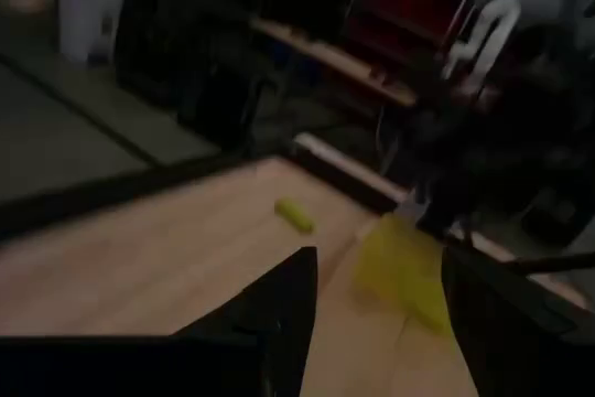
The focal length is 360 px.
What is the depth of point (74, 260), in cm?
36.9
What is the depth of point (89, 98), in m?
2.337
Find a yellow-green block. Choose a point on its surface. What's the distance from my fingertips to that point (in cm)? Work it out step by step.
Where the fingertips would meet: pixel (380, 264), depth ≈ 11.0 cm
Yellow-green block: pixel (294, 215), depth ≈ 58.3 cm
Forward = object depth - fingertip depth = 58.3 - 11.0 = 47.3 cm
Right of the fingertips ≈ -9.6 cm
Down from the fingertips ≈ 0.3 cm
Distance = √(forward² + right² + down²) = √(47.3² + (-9.6)² + 0.3²) = 48.3 cm
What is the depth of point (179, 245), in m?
0.447
